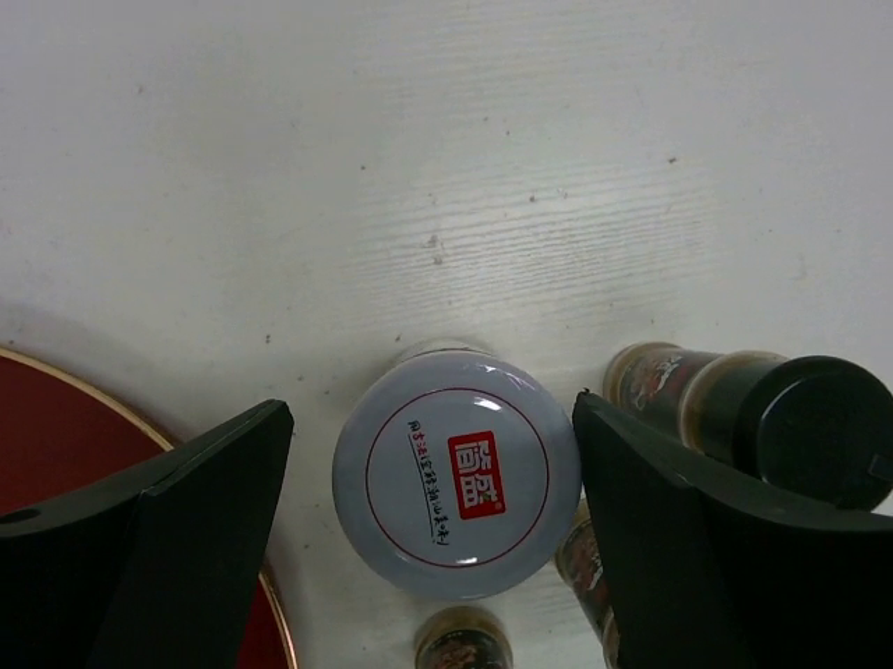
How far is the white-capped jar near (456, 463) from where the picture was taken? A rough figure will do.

13 centimeters

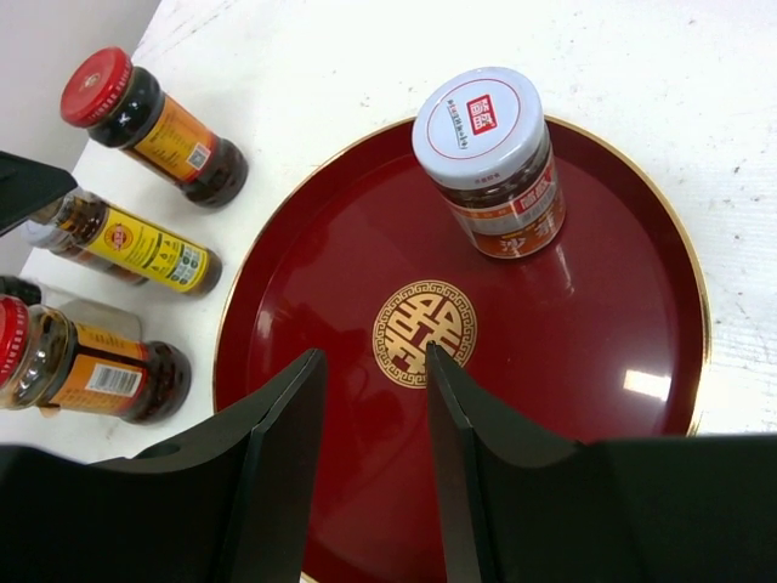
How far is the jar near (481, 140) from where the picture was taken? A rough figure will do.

21 centimeters

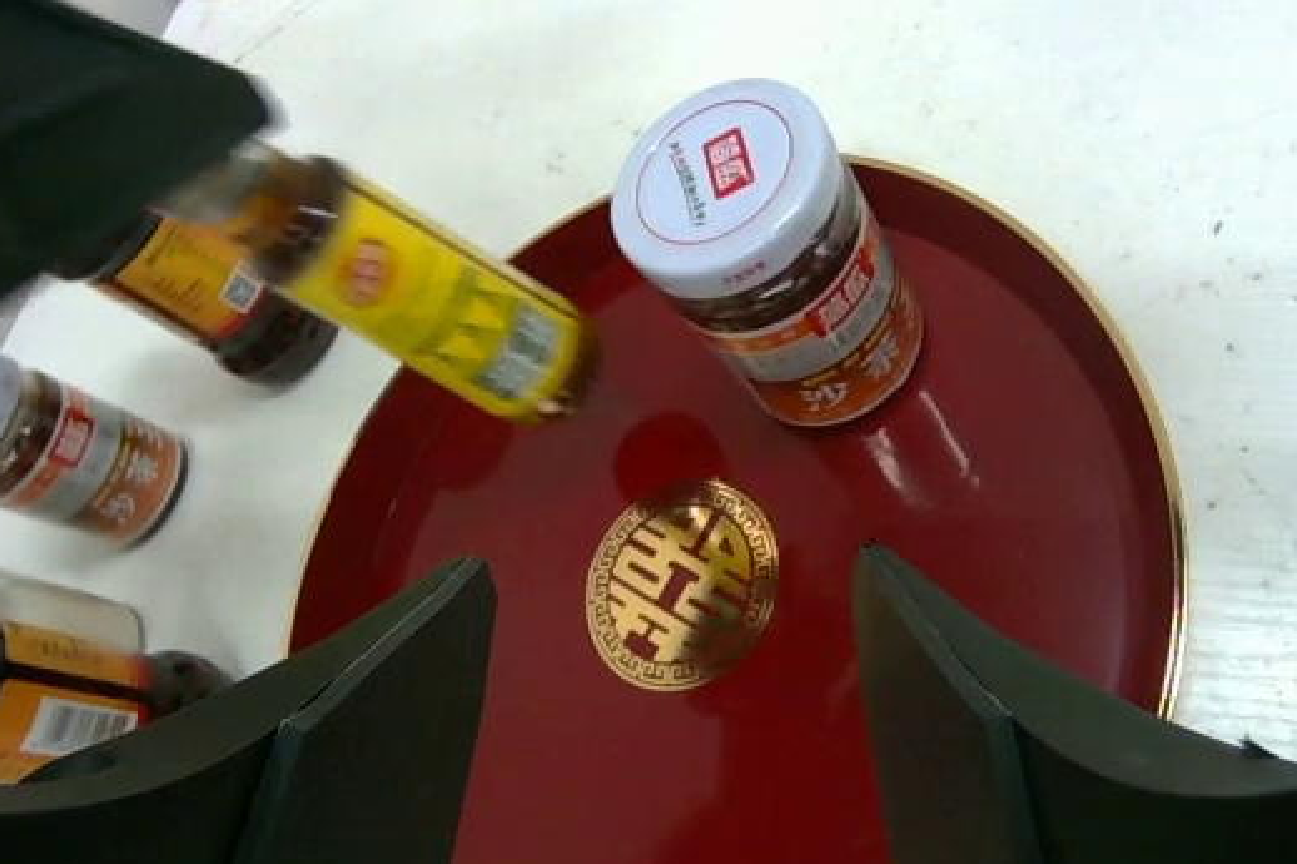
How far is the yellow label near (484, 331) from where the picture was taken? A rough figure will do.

27 centimeters

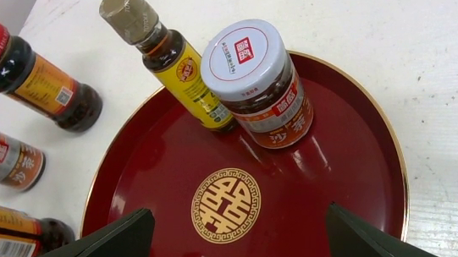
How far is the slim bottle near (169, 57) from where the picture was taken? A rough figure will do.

24 centimeters

